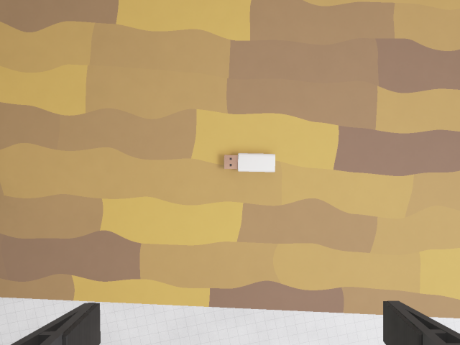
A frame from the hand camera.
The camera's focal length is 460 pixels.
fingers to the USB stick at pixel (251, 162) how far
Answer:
24.5 centimetres
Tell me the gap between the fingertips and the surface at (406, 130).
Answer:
30.1 centimetres
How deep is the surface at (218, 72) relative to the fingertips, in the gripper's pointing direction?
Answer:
24.7 centimetres
